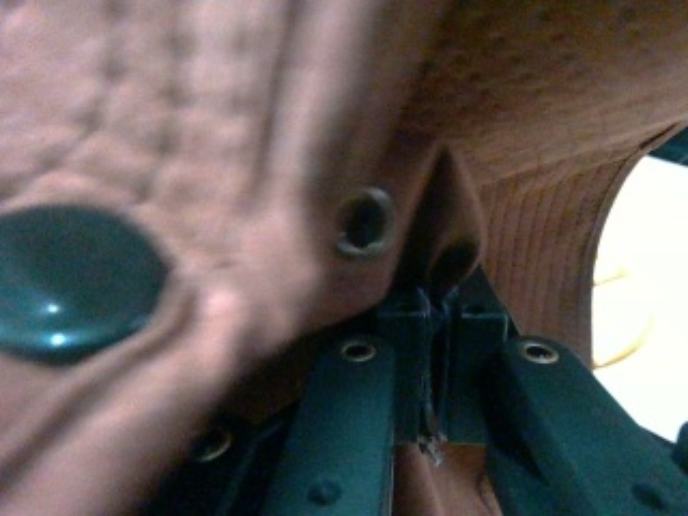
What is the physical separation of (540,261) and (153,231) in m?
0.107

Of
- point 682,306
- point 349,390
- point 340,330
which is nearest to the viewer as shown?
point 349,390

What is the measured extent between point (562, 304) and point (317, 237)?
0.366 feet

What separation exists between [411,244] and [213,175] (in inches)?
1.50

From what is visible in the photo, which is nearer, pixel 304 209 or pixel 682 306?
pixel 304 209

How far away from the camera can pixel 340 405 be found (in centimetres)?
6.3

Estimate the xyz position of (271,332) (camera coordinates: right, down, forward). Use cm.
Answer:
(-1.1, 1.2, 7.3)

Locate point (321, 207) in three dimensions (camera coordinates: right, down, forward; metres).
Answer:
(-0.003, -0.008, 0.073)

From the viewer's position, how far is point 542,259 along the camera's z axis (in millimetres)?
135

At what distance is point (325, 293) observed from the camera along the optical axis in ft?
0.259

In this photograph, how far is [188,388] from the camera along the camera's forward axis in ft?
0.215

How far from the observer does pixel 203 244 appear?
0.073m

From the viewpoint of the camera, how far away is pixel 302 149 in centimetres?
6.8

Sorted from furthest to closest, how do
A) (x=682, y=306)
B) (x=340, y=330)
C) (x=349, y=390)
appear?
(x=682, y=306) → (x=340, y=330) → (x=349, y=390)

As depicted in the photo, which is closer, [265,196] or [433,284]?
[265,196]

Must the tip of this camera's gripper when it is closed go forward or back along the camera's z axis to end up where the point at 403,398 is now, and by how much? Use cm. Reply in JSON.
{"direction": "back", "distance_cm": 2.9}

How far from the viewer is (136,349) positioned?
66 millimetres

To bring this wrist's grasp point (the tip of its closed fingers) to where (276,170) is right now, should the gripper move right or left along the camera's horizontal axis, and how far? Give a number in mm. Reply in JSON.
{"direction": "left", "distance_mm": 26}

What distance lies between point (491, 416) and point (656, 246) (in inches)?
17.77

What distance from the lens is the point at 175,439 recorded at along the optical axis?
63 mm

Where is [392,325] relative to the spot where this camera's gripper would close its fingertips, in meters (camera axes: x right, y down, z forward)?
(-0.007, 0.005, -0.030)

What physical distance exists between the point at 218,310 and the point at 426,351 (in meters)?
0.036

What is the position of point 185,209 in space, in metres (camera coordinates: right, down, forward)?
(-0.024, -0.007, 0.073)

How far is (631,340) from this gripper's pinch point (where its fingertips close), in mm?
319

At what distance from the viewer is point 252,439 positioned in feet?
0.215

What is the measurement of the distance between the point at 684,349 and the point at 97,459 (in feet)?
1.297
